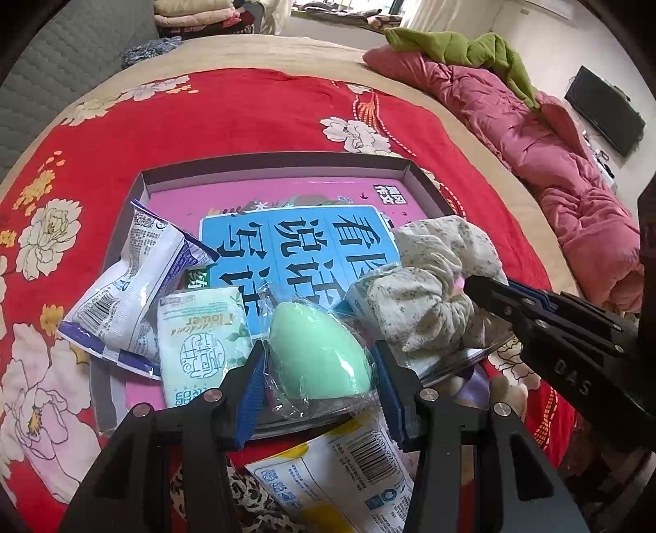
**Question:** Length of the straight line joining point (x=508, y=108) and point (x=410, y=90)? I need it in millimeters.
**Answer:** About 347 millimetres.

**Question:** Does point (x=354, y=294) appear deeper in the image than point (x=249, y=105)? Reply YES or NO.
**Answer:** NO.

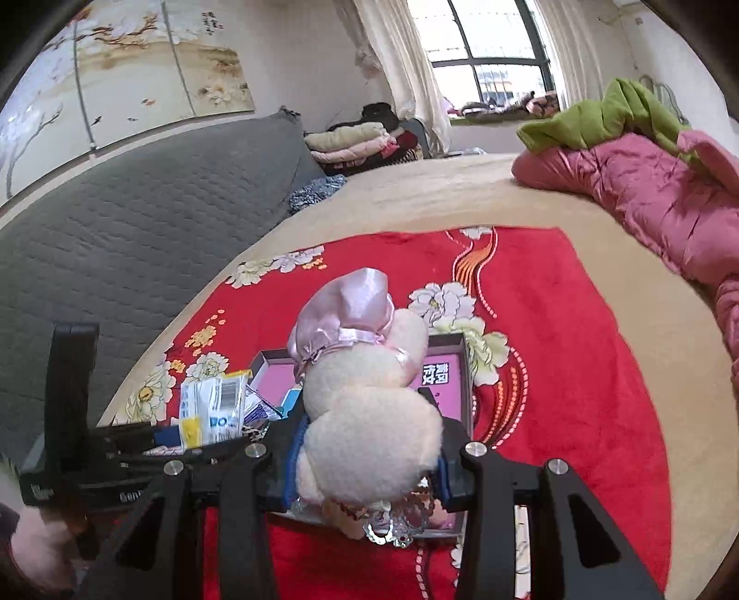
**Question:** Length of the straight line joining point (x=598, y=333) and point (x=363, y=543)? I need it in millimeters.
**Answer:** About 357 millimetres.

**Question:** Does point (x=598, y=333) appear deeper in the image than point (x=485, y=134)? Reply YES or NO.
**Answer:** NO.

